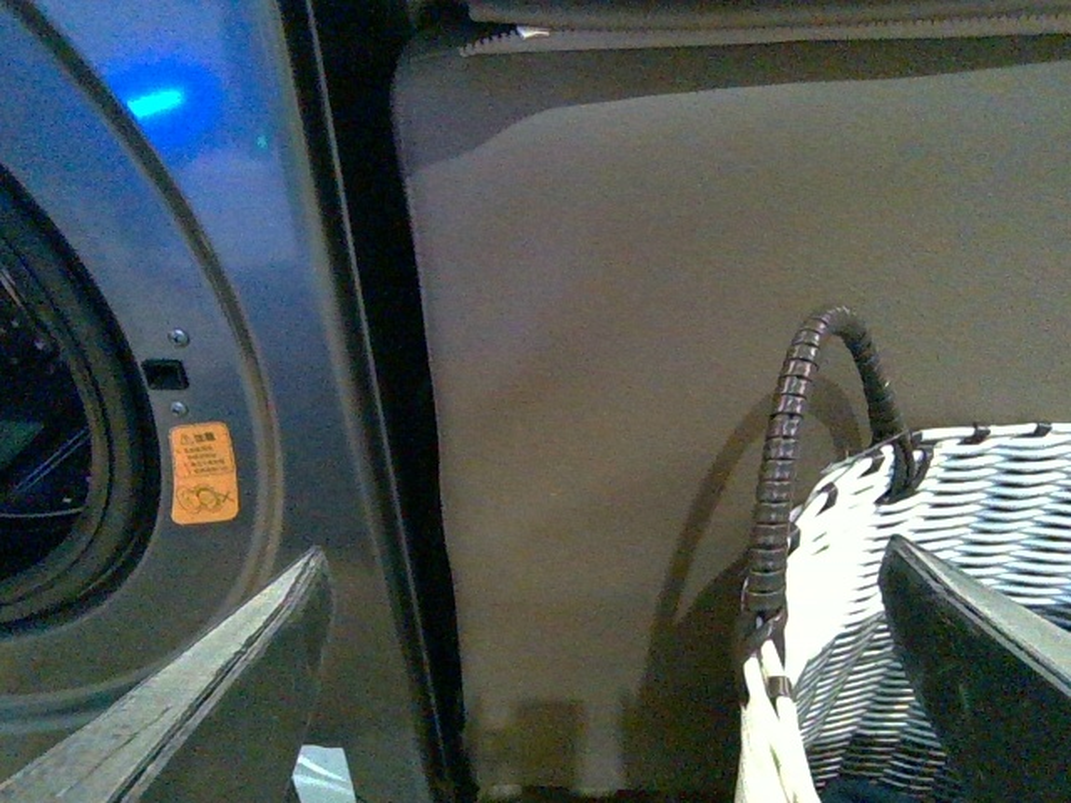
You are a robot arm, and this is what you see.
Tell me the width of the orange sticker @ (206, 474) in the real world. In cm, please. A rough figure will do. 3 centimeters.
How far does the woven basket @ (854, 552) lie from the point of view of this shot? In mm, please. 292 millimeters.
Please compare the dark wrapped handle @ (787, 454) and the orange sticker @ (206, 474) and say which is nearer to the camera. The dark wrapped handle.
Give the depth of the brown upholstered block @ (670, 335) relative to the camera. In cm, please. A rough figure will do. 30 centimeters.
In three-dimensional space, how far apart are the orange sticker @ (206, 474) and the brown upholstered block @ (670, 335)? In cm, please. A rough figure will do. 23 centimeters.
